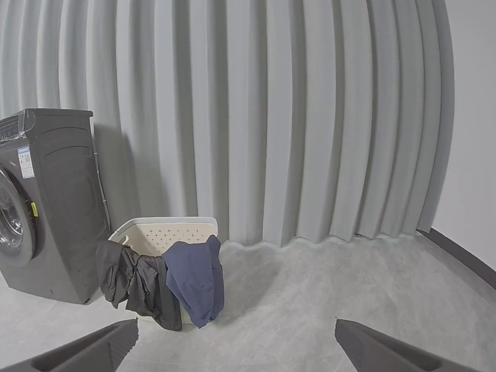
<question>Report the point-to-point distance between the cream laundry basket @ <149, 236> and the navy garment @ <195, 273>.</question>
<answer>0.384 meters</answer>
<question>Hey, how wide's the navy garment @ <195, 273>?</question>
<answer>0.162 meters</answer>
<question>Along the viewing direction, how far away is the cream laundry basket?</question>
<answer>0.869 meters</answer>
